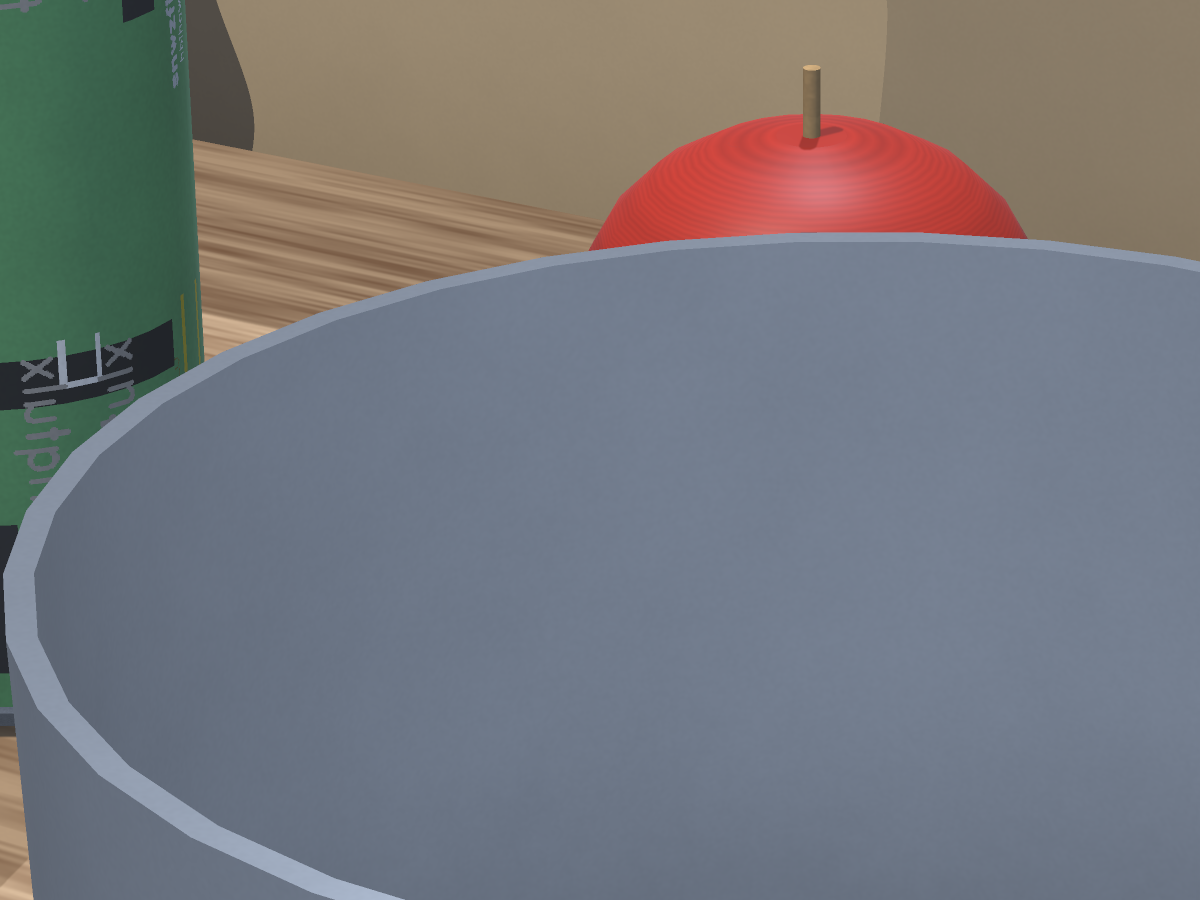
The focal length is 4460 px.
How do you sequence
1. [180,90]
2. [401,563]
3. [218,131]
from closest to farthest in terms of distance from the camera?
[401,563]
[180,90]
[218,131]

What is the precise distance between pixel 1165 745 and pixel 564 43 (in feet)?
0.93

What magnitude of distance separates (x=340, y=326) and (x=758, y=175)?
0.14 m

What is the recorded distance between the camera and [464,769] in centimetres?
52.4

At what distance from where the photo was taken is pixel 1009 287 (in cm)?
51.2

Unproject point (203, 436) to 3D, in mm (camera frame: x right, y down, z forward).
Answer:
(-43, -1, 479)

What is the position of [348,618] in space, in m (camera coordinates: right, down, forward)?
(-0.029, 0.019, 0.506)

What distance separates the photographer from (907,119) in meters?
0.75

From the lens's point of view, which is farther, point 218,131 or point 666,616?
point 218,131

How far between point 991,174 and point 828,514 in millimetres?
229

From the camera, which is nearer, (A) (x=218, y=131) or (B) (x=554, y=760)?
(B) (x=554, y=760)

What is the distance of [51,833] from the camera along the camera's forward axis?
16.24 inches

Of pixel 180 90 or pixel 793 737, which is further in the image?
pixel 180 90

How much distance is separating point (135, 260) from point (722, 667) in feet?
0.36

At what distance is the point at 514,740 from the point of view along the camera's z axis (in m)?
0.53

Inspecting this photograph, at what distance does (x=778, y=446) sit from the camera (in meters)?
0.52

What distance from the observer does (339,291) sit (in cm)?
75.9

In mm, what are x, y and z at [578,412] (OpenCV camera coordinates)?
(-2, -4, 514)

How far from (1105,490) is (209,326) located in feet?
0.86

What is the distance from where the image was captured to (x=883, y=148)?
2.079 ft

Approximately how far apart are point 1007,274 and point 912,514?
3.2 cm

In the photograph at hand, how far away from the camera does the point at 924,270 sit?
513 mm

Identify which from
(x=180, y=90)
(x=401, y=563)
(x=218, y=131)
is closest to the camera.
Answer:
(x=401, y=563)
